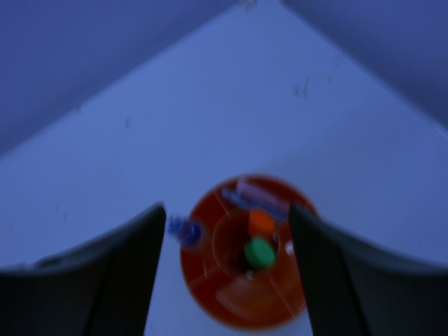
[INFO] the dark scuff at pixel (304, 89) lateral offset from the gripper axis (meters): right 0.121
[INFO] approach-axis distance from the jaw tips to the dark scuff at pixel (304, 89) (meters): 0.301
